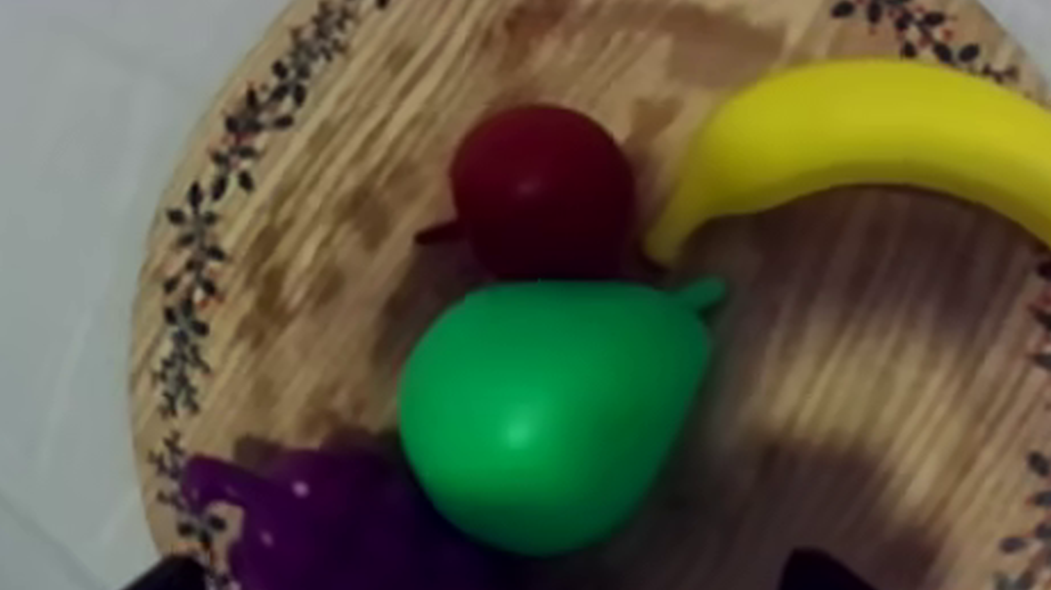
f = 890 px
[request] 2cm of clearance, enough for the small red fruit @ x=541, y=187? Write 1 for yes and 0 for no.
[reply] 0
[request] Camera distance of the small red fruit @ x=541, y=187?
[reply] ~21.3cm.
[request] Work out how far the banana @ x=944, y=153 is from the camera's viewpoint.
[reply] ~19.8cm.
